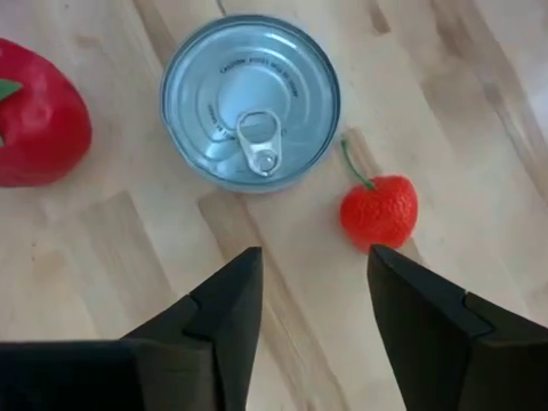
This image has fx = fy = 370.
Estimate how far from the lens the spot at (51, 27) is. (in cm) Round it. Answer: 21 cm
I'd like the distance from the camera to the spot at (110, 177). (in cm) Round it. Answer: 20 cm
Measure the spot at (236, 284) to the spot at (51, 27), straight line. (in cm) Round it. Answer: 21 cm
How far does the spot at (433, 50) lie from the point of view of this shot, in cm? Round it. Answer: 22 cm
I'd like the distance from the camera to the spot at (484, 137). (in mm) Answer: 212 mm
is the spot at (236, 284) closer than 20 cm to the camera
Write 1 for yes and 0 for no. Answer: 1
